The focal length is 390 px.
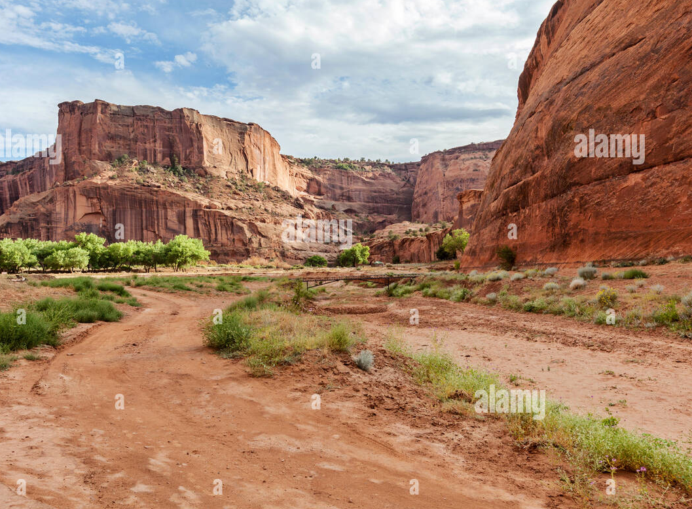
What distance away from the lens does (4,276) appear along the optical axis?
2489cm

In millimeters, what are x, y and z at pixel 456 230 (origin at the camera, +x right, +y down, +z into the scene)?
(19541, -4255, 71914)

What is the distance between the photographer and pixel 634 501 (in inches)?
150

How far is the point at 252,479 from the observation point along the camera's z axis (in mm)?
3759

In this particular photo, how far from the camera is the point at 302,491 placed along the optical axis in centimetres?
363

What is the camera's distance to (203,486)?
11.5 ft

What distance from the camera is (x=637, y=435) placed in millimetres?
5620

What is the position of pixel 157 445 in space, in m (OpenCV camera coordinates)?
(-2.24, 2.25, 4.40)

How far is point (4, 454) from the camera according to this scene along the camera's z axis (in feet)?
12.3

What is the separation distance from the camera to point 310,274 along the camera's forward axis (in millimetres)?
53128

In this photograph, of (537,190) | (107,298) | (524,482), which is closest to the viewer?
(524,482)

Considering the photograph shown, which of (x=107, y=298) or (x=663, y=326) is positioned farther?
(x=107, y=298)

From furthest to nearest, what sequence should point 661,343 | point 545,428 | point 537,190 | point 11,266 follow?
1. point 11,266
2. point 537,190
3. point 661,343
4. point 545,428

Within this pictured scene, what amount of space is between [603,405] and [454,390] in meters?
2.60

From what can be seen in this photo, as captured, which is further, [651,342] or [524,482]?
[651,342]

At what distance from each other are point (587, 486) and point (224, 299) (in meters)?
23.1

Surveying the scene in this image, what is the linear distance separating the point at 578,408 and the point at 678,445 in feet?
5.20

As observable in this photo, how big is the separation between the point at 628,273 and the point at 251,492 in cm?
1939

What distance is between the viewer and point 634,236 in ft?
70.5

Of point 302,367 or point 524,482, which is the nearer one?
point 524,482

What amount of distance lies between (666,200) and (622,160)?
389 centimetres

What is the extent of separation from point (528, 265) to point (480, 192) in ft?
162

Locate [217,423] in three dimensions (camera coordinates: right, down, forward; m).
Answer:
(-1.82, 2.37, 5.30)
